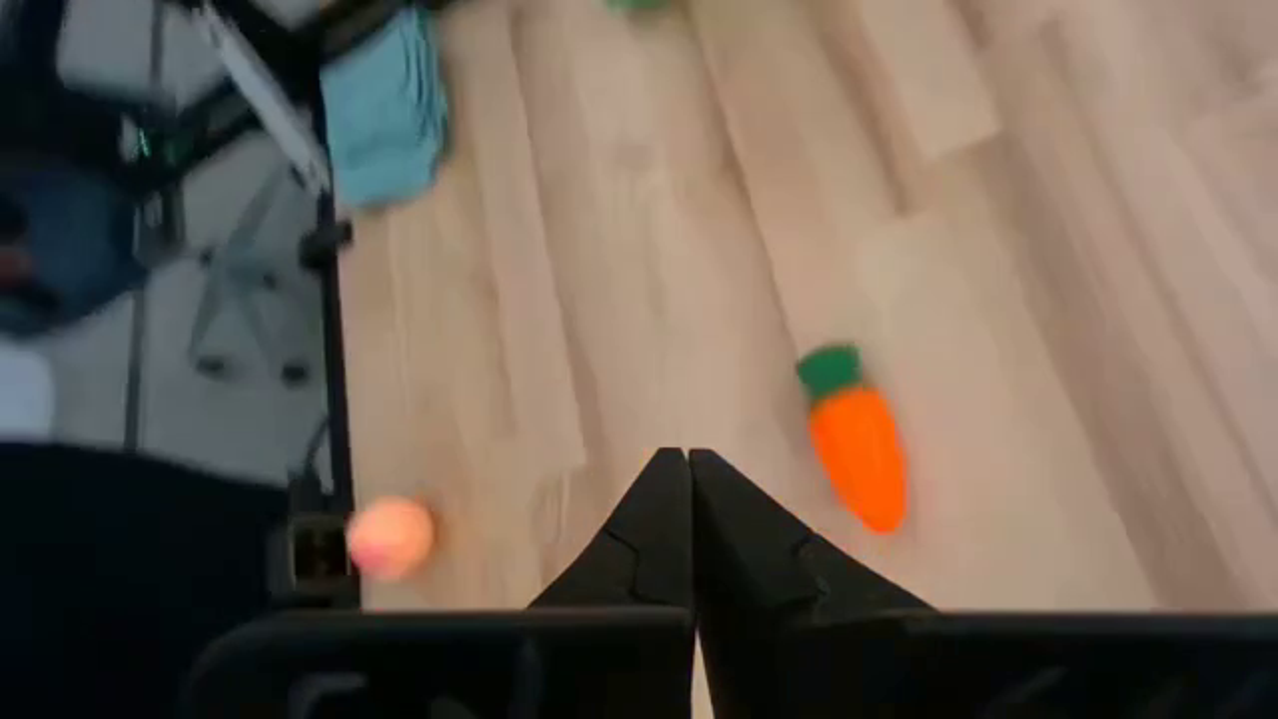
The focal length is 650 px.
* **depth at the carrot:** 0.310 metres
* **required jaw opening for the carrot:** 0.038 metres
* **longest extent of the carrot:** 0.092 metres
